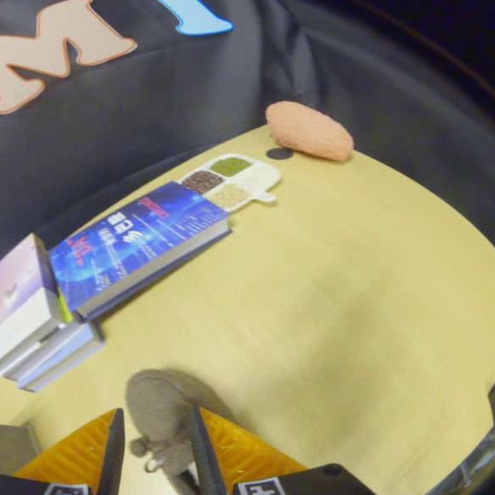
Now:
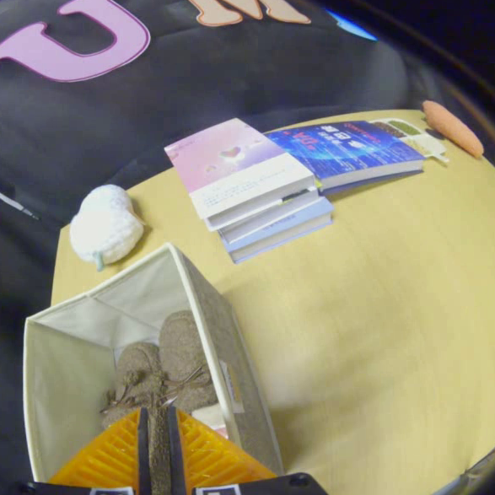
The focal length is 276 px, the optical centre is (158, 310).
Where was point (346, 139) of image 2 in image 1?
[124, 231]
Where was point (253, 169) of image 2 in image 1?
[15, 315]
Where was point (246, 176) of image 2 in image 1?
[8, 326]
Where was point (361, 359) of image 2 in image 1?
[130, 476]
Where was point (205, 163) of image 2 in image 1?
out of view
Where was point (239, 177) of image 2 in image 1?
[6, 325]
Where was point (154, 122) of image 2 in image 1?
out of view
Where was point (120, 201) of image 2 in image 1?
out of view
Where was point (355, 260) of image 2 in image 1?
[120, 383]
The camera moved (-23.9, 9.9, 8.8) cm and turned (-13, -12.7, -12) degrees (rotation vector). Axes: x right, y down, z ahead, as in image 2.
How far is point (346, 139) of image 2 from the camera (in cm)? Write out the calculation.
In image 1: (124, 231)
Lens distortion: too large to triangulate
Depth ≈ 28.9 cm
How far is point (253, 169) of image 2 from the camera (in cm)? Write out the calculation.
In image 1: (15, 315)
Lens distortion: too large to triangulate
Depth ≈ 30.6 cm
